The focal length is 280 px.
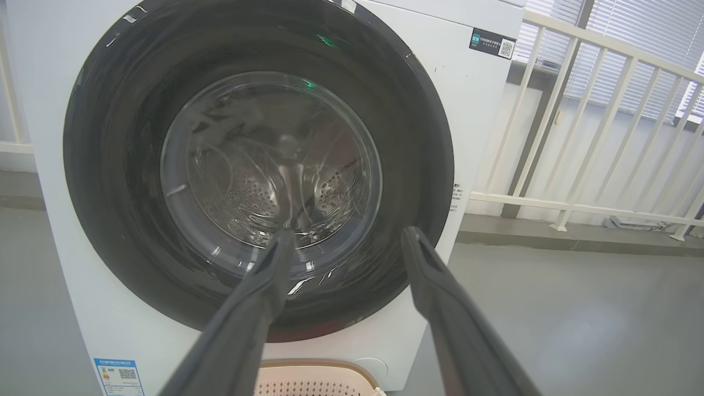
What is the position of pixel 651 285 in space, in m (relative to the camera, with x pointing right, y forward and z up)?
(1.517, 1.313, -0.439)

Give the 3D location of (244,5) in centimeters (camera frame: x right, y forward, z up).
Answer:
(-10.6, 27.6, 19.1)

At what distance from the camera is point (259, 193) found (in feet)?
1.411

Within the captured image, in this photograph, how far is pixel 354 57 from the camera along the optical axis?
0.316 metres

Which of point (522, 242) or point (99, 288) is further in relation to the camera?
point (522, 242)

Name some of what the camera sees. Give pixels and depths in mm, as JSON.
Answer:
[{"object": "steel drum", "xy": [257, 191], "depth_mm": 428}, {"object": "door", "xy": [121, 134], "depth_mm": 312}]

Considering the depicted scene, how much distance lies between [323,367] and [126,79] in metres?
0.528

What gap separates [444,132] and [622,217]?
230.4cm

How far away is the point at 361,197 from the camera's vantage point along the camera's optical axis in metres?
0.434

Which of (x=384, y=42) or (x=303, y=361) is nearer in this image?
(x=384, y=42)

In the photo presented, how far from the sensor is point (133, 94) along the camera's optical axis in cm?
30.0

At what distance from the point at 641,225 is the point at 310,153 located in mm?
2588

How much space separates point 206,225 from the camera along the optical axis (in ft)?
1.417

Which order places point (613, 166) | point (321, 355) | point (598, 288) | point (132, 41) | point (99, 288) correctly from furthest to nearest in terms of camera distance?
point (613, 166), point (598, 288), point (321, 355), point (99, 288), point (132, 41)

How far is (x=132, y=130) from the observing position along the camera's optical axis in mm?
317

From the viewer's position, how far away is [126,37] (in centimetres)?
27.6

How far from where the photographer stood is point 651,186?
175.1cm

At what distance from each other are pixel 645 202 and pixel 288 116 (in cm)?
254.6
